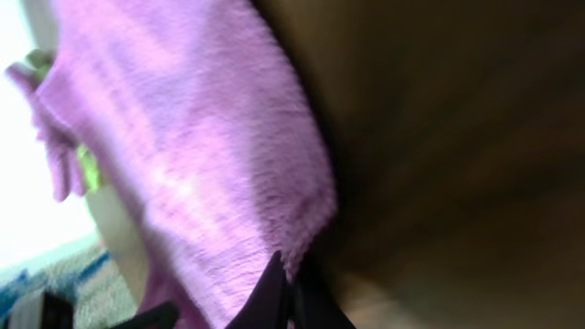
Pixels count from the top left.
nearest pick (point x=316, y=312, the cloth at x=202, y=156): point x=316, y=312
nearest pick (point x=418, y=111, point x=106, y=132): point x=418, y=111
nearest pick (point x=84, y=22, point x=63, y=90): point x=84, y=22
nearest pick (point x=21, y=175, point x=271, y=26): point x=271, y=26
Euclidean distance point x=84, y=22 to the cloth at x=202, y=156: 14 cm
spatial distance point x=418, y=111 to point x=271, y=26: 5 cm
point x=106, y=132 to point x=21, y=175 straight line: 66 cm
